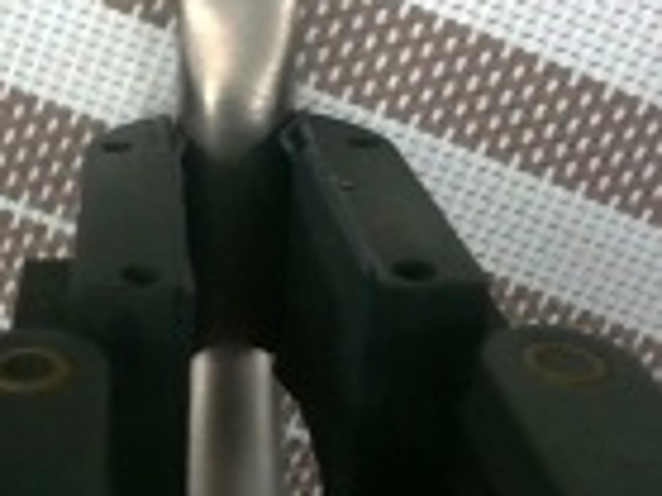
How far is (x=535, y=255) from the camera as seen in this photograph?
122mm

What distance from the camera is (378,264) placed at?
0.076 metres

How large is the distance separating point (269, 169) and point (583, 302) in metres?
0.047

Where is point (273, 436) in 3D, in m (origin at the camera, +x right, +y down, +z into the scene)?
(-0.006, 0.018, 0.103)

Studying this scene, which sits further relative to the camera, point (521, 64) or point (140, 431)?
point (521, 64)

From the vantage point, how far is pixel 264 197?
0.314 feet

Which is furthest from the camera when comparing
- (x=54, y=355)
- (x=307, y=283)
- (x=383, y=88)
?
(x=383, y=88)

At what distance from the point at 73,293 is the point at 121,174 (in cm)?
1.7

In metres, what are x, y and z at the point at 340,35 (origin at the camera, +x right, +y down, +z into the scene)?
(0.001, -0.022, 0.109)

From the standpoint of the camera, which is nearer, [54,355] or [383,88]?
[54,355]

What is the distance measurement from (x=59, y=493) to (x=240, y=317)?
0.140ft

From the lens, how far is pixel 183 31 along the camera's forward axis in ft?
0.308

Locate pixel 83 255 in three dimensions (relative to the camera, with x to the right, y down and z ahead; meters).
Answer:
(-0.018, 0.001, 0.074)

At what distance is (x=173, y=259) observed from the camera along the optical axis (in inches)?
2.94

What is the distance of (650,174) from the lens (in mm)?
121

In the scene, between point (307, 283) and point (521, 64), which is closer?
point (307, 283)

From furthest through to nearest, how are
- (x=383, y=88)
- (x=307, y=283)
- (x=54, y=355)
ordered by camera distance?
(x=383, y=88)
(x=307, y=283)
(x=54, y=355)

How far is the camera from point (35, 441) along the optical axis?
60mm

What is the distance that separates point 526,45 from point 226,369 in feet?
0.155

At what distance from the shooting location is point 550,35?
114mm

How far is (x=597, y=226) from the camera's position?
4.81 inches
